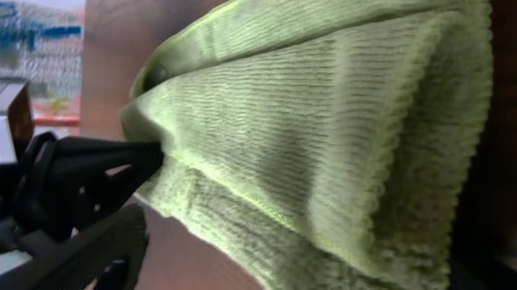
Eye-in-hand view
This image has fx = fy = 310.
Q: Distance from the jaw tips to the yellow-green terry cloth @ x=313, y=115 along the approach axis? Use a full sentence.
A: Looking down the gripper's axis, the fingertips are behind the yellow-green terry cloth @ x=313, y=115 by 19 mm.
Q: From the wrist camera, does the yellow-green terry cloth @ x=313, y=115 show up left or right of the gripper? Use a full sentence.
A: To reach the yellow-green terry cloth @ x=313, y=115, the hand has to go right.
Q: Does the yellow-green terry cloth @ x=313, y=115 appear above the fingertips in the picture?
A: Yes.
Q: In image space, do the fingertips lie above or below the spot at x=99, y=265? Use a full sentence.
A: In the 2D image, the fingertips are above the spot at x=99, y=265.
